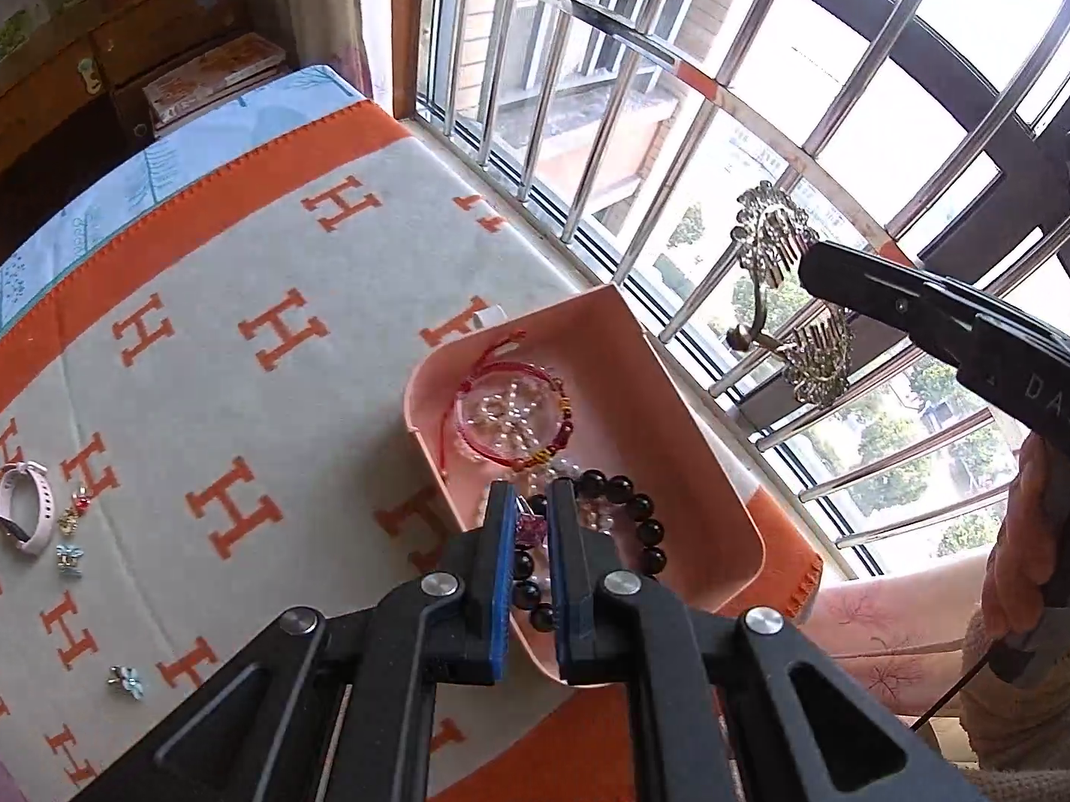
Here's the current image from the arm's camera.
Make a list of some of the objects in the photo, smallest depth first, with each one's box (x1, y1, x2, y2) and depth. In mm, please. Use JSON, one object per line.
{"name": "black bead bracelet", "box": [511, 469, 668, 632], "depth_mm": 245}
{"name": "red beaded bracelet", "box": [439, 331, 574, 478], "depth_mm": 267}
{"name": "pink plastic tray", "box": [404, 286, 764, 679], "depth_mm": 276}

